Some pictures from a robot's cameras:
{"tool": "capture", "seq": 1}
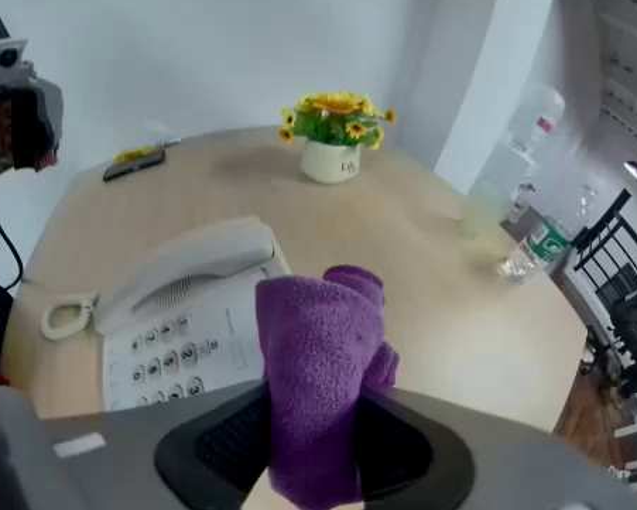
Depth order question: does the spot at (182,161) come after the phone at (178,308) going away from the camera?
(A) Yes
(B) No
A
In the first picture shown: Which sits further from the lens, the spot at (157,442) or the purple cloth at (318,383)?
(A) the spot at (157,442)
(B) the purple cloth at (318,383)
B
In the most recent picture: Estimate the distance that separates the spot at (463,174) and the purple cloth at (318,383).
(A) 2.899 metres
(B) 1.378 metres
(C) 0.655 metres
B
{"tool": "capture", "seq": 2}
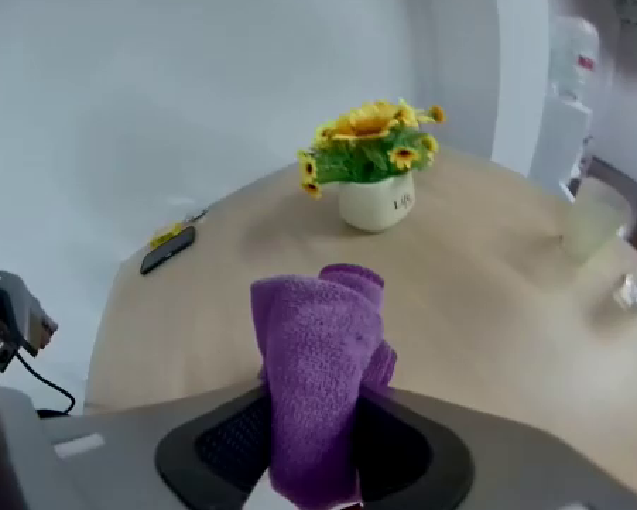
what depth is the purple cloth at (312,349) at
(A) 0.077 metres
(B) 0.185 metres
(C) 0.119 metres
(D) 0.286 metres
A
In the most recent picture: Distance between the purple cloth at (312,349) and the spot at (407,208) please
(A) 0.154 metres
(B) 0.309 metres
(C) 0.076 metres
B
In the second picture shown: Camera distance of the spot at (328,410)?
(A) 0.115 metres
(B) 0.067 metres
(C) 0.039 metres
B
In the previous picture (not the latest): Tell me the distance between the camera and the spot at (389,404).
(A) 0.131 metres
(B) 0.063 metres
B
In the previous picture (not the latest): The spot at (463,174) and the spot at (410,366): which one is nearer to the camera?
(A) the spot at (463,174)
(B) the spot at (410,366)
B
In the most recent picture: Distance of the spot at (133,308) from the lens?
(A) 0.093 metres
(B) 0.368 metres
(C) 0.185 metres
B
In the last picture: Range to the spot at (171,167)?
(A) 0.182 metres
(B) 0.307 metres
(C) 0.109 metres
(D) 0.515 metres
D
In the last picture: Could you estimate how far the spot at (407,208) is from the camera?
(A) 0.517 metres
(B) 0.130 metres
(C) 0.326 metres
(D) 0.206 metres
C
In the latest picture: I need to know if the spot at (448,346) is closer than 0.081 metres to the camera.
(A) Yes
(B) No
B
